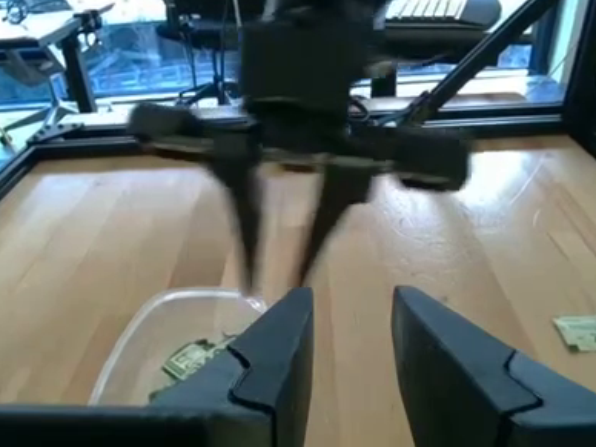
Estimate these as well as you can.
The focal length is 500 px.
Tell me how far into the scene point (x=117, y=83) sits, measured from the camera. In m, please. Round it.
About 3.15 m
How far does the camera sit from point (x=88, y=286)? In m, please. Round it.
About 0.44 m
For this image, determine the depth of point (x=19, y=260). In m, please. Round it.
About 0.48 m
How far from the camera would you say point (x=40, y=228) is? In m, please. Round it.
About 0.53 m
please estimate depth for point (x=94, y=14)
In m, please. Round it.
About 2.37 m
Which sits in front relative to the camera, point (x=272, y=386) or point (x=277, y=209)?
Point (x=272, y=386)
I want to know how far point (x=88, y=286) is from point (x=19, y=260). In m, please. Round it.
About 0.10 m
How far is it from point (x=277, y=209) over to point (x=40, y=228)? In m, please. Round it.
About 0.26 m
